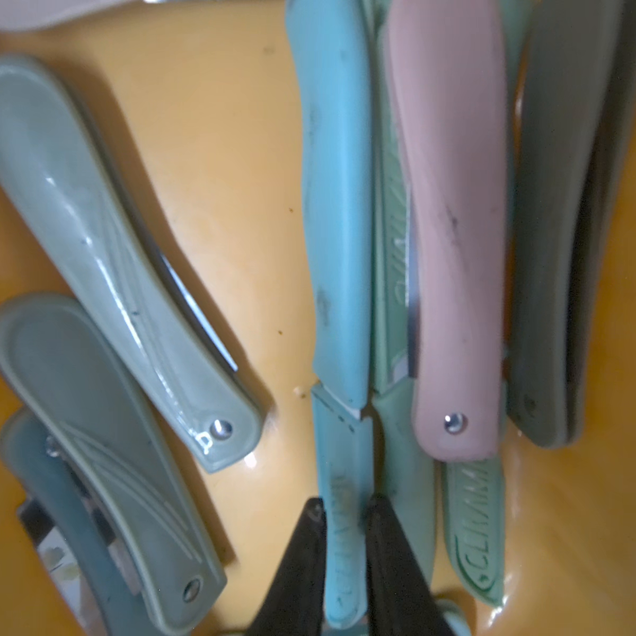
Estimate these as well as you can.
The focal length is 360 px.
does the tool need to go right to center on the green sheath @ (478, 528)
yes
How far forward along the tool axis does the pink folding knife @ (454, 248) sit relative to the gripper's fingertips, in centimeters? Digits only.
0.6
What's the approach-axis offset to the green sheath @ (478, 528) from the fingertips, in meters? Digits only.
0.007
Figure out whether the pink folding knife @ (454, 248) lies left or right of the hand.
right
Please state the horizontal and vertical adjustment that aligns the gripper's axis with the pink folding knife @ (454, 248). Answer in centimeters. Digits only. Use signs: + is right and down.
[2.3, -6.8]
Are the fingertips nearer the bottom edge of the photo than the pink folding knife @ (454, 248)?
yes
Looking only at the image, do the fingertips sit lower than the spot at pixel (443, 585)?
no
